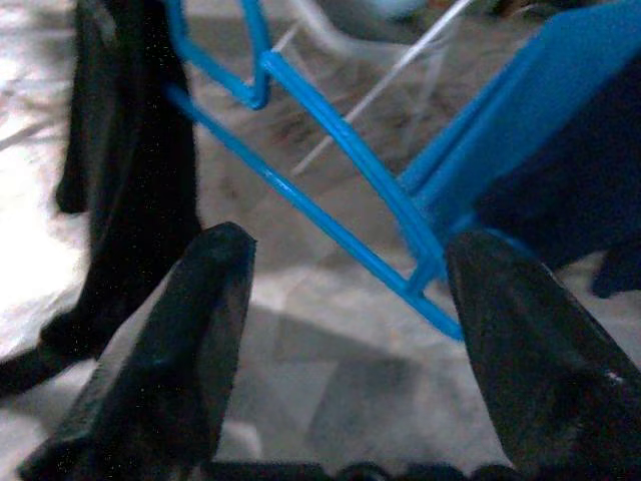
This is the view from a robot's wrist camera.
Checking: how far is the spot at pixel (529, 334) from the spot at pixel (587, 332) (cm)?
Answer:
Approximately 0.8 centimetres.
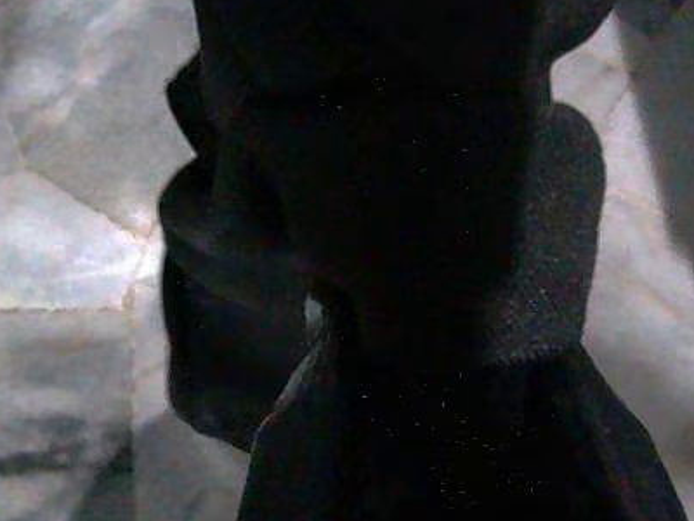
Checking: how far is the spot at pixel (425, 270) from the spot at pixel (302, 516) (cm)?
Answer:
Approximately 2.5 centimetres.
